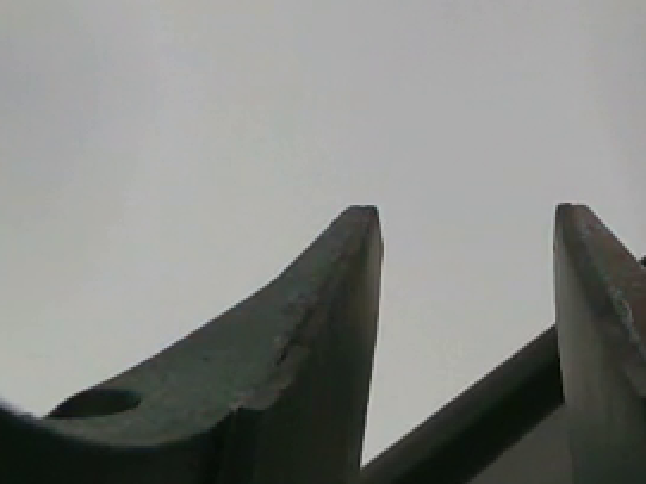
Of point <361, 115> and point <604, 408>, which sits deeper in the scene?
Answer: Point <361, 115>
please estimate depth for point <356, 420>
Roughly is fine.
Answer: 5 inches
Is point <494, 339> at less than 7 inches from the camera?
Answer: No
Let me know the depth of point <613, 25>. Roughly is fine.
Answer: 16 inches
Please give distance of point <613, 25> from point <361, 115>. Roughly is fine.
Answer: 5 inches
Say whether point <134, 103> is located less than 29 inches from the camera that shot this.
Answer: Yes
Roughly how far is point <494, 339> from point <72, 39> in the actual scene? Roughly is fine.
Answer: 8 inches
